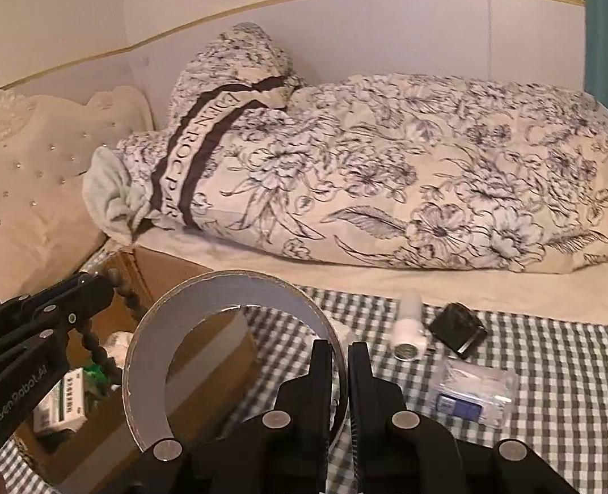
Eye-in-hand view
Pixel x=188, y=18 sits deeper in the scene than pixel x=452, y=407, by 1.015 m.
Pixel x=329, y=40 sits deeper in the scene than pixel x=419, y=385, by 0.755 m.
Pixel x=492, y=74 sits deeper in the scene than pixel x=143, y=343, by 0.796 m.
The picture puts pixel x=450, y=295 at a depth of 0.498 m.
